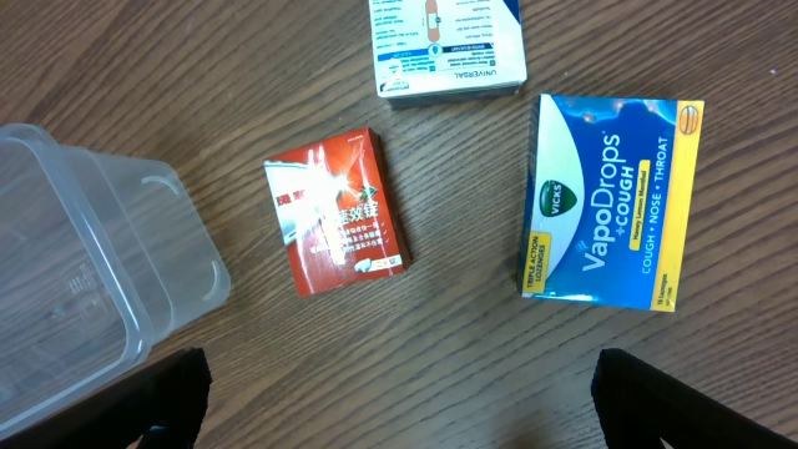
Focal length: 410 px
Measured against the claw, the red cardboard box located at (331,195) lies left.
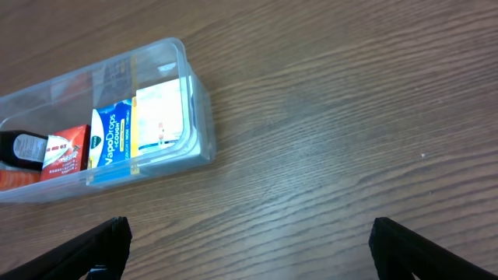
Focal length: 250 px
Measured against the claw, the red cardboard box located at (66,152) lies left.
